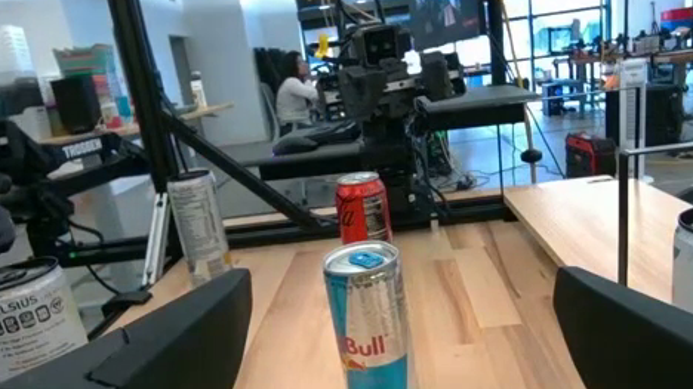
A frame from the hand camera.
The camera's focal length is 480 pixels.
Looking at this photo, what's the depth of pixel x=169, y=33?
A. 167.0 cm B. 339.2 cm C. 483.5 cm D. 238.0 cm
C.
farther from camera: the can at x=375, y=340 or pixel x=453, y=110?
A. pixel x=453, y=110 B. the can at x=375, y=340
A.
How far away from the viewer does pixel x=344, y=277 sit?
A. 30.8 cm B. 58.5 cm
A.
